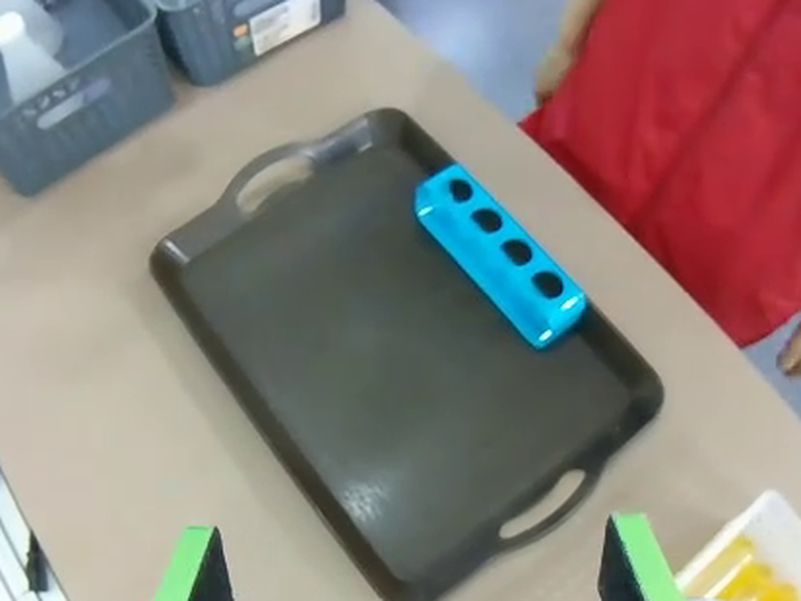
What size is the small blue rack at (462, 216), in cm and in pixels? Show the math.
Physical span ≈ 17.3 cm
Edge pixels: (431, 179), (568, 330)
Apparent span = sqrt((568 - 431)^2 + (330 - 179)^2) = 204 px
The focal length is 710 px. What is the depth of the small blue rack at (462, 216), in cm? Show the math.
Distance = focal length * physical span / apparent span = 710 * 17.3 / 204 = 60.2 cm
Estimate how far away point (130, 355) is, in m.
0.600
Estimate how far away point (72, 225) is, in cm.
65.4
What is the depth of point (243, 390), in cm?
56.7
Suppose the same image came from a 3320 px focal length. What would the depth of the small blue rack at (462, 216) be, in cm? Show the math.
Distance = focal length * physical span / apparent span = 3320 * 17.3 / 204 = 281.5 cm
